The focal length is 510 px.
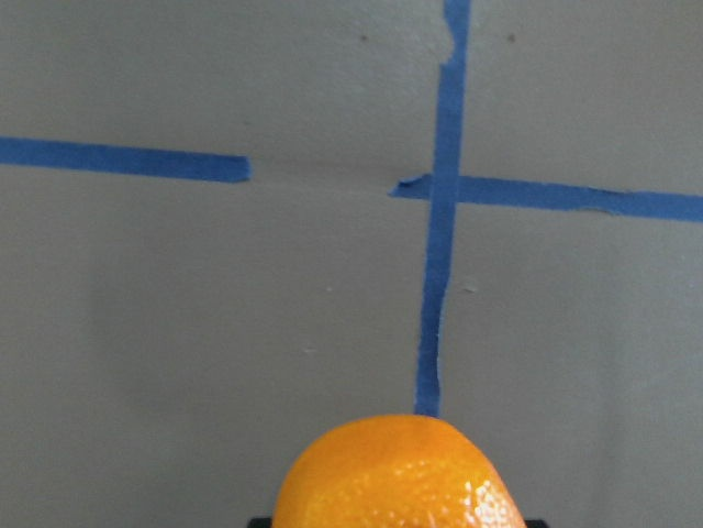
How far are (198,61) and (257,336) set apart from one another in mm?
104

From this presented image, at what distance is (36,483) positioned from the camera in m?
0.187

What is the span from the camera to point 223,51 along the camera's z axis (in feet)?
0.613

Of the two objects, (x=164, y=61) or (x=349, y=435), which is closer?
(x=349, y=435)

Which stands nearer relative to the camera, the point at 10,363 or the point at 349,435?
the point at 349,435

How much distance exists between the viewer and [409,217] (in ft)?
0.623

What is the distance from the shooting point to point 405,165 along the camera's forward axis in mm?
190

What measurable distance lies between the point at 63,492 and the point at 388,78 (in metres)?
0.195

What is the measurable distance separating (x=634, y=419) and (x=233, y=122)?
0.618ft

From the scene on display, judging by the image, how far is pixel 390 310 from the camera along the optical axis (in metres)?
0.190

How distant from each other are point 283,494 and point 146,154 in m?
0.127

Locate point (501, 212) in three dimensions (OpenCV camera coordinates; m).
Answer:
(0.056, -0.019, 0.191)

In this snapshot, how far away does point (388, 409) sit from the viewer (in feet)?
0.626

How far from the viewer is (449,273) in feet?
0.626

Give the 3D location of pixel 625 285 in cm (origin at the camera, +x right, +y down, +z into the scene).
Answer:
(10.4, 0.9, 19.3)

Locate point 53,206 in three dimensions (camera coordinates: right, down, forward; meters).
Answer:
(-0.110, -0.021, 0.186)

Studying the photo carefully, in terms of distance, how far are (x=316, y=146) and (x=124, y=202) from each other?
0.241 feet

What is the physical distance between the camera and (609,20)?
0.628ft

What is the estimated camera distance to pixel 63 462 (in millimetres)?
187

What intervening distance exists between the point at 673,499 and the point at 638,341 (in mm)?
63

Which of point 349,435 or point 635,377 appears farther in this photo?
point 635,377
